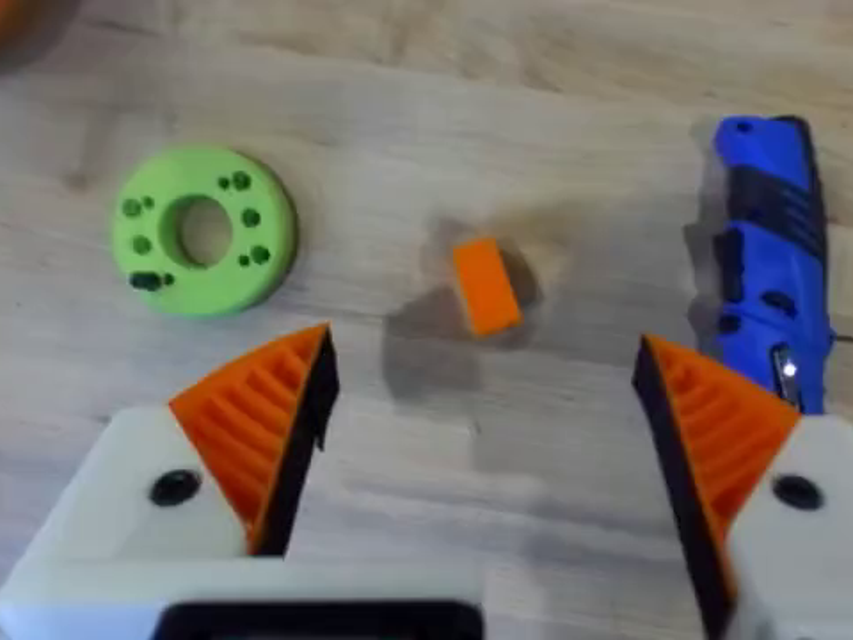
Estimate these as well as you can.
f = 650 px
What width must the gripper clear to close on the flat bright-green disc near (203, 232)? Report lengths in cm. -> 9.2 centimetres
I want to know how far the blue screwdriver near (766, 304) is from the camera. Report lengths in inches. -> 12.1 inches
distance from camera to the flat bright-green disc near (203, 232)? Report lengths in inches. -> 13.5 inches
